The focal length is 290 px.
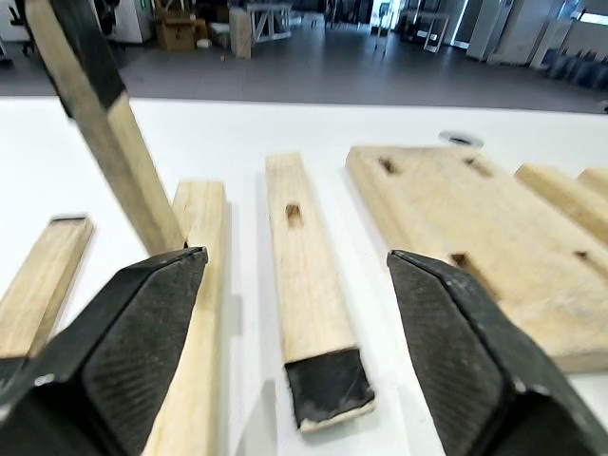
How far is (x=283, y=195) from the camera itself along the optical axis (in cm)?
22.6

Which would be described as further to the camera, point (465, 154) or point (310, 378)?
point (465, 154)

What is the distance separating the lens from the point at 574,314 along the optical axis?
0.505 ft

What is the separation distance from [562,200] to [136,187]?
0.342 m

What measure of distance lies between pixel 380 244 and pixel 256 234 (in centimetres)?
9.6

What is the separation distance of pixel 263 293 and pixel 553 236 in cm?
20.7

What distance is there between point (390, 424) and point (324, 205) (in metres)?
0.171

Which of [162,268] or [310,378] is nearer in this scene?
[162,268]

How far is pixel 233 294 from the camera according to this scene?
0.576ft

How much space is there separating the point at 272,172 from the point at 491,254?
0.584 feet

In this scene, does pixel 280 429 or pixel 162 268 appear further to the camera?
pixel 280 429

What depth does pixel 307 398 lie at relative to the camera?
0.381 ft

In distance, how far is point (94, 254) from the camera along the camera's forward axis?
0.191 m

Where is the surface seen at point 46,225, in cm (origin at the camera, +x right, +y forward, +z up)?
(-18.7, 20.9, 1.2)

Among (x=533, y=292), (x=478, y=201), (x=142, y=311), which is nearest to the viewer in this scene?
(x=142, y=311)

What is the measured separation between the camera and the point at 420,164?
0.277m

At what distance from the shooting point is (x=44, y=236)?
185 mm

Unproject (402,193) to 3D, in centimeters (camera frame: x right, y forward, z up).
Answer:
(8.0, 23.5, 4.0)

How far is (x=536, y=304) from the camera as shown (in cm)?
15.7

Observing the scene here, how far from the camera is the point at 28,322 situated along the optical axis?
0.141m

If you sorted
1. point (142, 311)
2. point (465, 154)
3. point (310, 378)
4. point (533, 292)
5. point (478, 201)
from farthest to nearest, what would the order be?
point (465, 154)
point (478, 201)
point (533, 292)
point (310, 378)
point (142, 311)

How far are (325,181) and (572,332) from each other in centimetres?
20.9

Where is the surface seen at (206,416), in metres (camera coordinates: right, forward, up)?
(-0.037, 0.111, -0.067)
